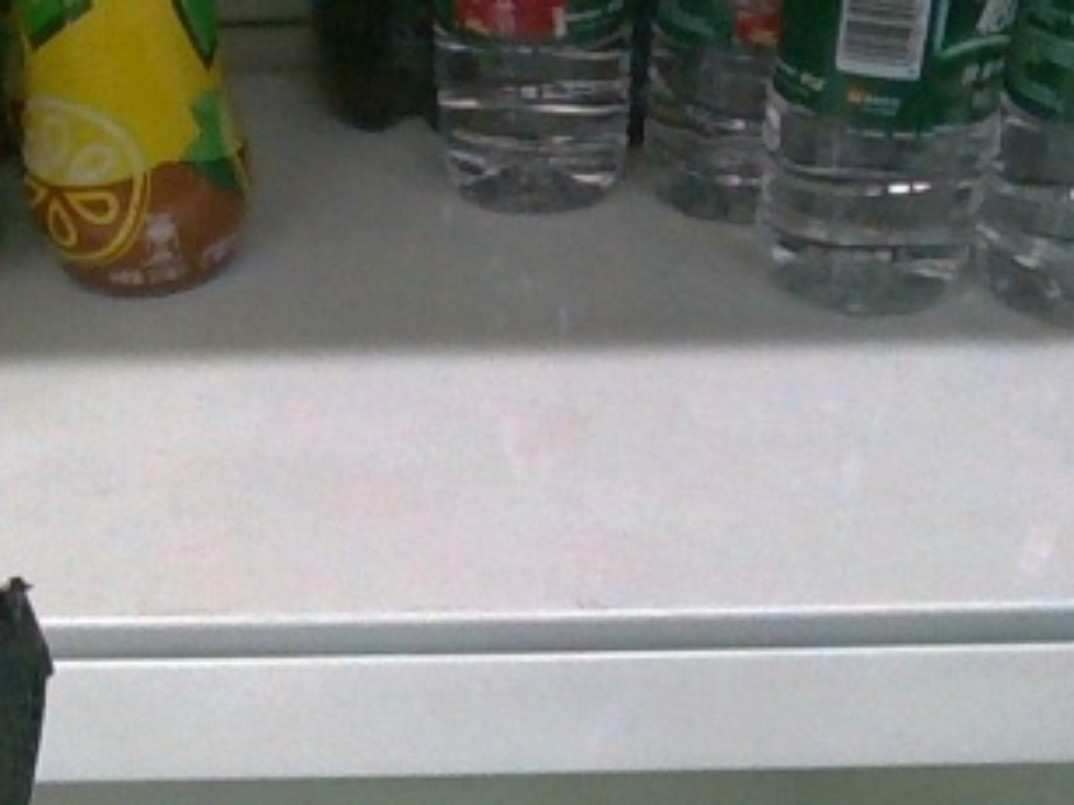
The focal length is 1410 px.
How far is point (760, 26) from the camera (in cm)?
42.1
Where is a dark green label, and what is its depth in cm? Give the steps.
Pixel: (900, 12)
Endpoints: (788, 8), (1004, 31)
Size in pixels = √((1004 − 788)² + (31 − 8)²) = 217 px
Physical size ≈ 5.6 cm
Distance = focal length × physical size / size in pixels = 1410 × 5.6 / 217 = 36.4 cm
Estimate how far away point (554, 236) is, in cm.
45.3
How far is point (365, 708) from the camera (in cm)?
29.9
